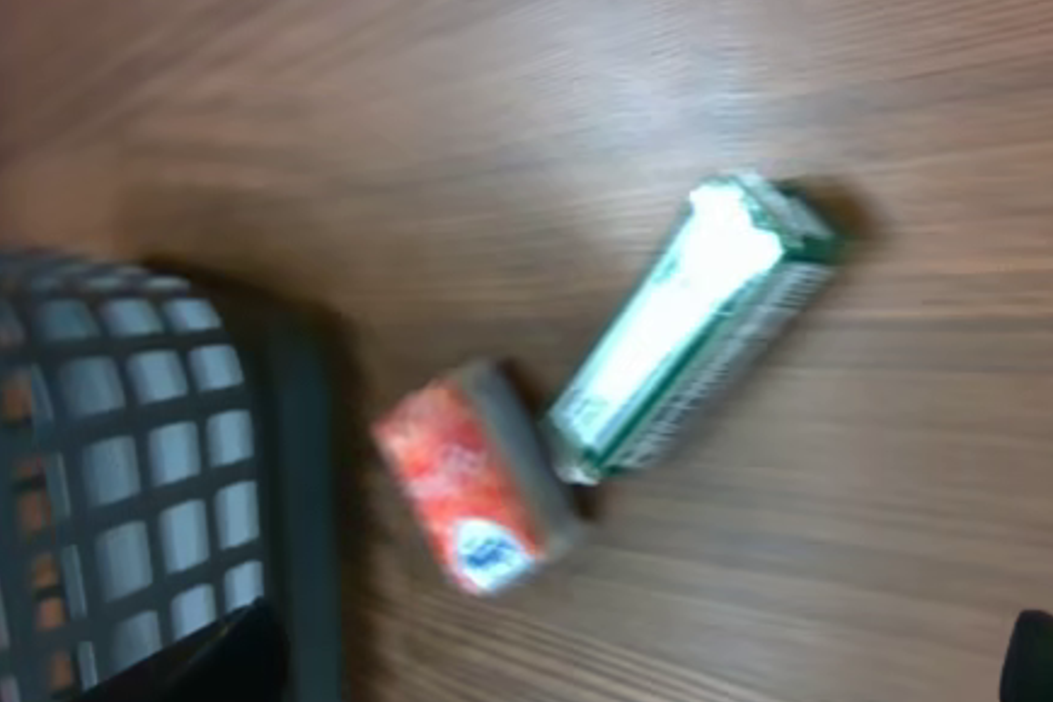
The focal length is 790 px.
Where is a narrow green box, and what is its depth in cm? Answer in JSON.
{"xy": [744, 265], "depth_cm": 19.6}
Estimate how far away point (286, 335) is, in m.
0.339
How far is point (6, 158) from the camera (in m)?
0.521
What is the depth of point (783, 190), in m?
0.220
